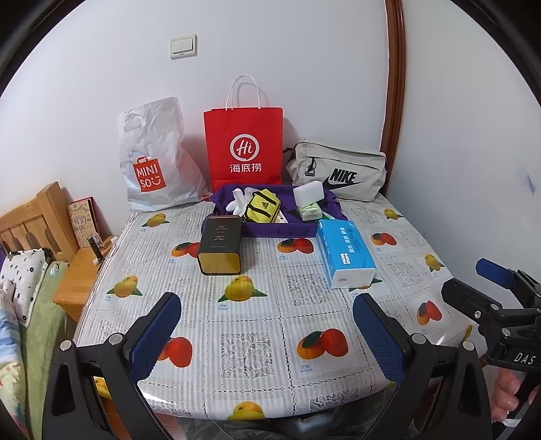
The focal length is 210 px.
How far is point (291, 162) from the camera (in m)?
0.68
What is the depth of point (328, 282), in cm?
39.5
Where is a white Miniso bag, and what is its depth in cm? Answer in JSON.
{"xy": [152, 159], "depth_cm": 45.9}
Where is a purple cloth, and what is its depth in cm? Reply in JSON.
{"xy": [277, 231], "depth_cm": 48.8}
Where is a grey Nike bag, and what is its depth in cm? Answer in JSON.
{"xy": [338, 171], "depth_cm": 62.1}
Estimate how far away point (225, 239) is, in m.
0.39
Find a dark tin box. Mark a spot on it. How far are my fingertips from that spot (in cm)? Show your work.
Where the fingertips would meet: at (266, 289), depth ≈ 13.1 cm
Dark tin box: at (221, 244), depth ≈ 38.0 cm
Forward = object depth - fingertip depth = 38.0 - 13.1 = 24.9 cm
Right of the fingertips ≈ -8.4 cm
Down from the fingertips ≈ -1.7 cm
Distance = √(forward² + right² + down²) = √(24.9² + (-8.4)² + (-1.7)²) = 26.3 cm
